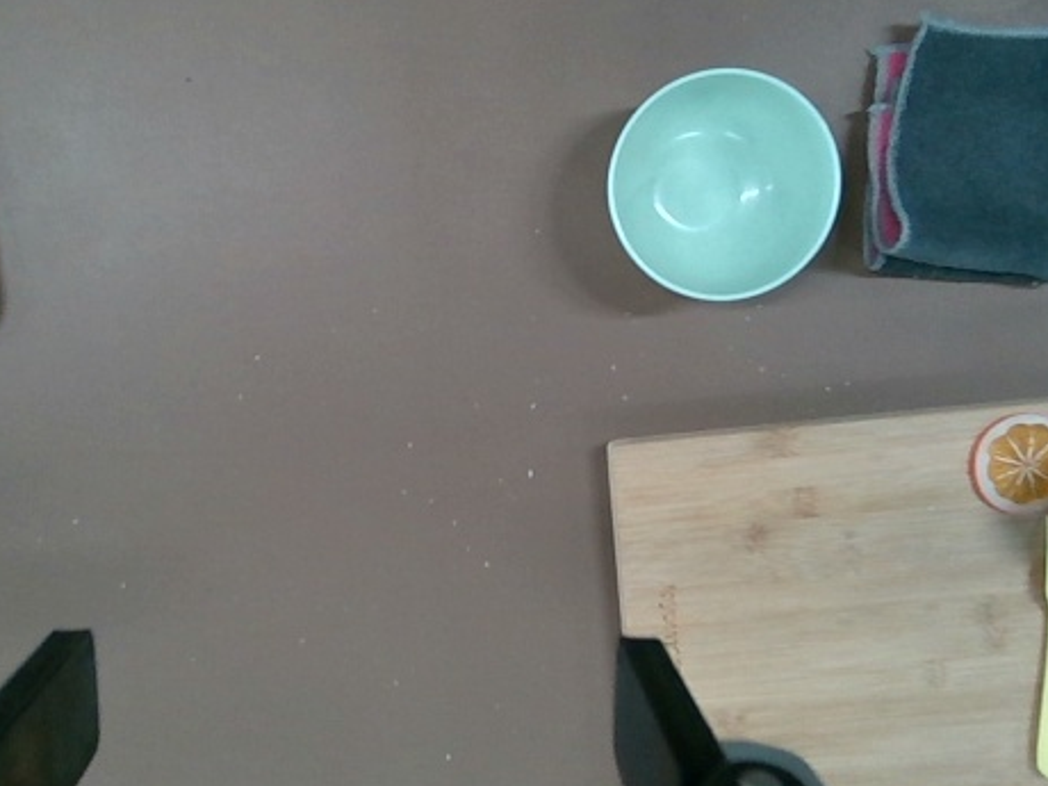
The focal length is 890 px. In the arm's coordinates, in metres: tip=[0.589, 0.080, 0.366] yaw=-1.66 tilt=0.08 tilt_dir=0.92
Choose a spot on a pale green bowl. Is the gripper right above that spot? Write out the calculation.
Pale green bowl: at (723, 167)
Spot straight below the gripper: (442, 390)
Offset right in the picture ~ 0.160 m
Offset up in the picture ~ 0.128 m
Picture right, in the arm's axes = (cos(yaw), sin(yaw)) = (cos(-1.66), sin(-1.66)) = (-0.089, -0.996)
Picture up, in the arm's axes = (-sin(yaw), cos(yaw)) = (0.996, -0.089)
Move = offset right * picture right + offset up * picture up = 0.160 * (-0.089, -0.996) + 0.128 * (0.996, -0.089) = (0.113, -0.171) m
Target = tip + move = (0.589, 0.080) + (0.113, -0.171) = (0.702, -0.091) m
Length of the move = sqrt(0.113**2 + (-0.171)**2) = 0.205 m
Lined up (within 0.02 m)? 0.205 >= 0.02, so no
